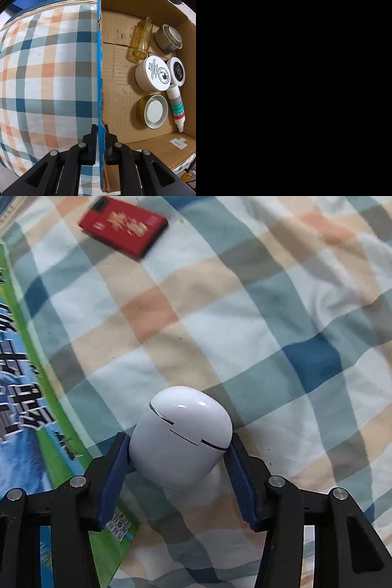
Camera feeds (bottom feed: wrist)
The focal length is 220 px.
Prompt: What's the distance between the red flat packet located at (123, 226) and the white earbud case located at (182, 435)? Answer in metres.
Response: 0.149 m

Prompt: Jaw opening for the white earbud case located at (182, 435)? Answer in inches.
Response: 1.8 in

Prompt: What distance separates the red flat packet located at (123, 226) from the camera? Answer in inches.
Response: 5.3 in

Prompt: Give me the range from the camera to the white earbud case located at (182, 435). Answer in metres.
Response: 0.102 m

